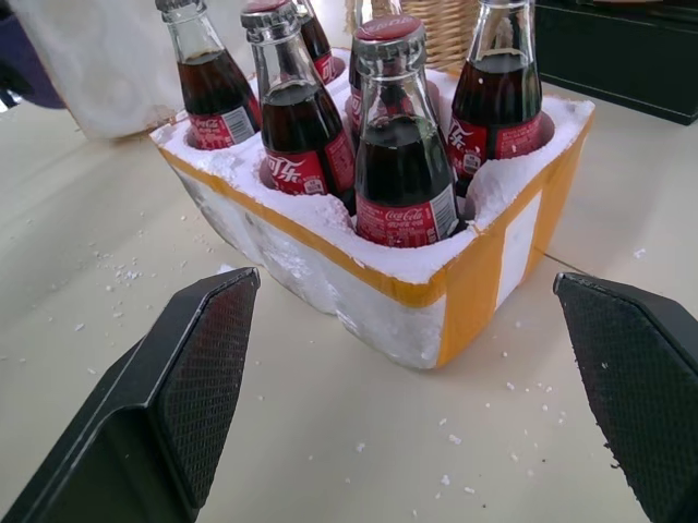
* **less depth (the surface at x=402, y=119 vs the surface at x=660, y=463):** surface at x=660, y=463
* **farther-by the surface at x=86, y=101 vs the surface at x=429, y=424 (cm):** 25.0
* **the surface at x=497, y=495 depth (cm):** 21.1
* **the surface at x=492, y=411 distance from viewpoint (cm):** 24.0
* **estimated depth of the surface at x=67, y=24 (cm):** 44.6
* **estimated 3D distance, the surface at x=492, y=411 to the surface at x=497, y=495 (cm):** 4.4
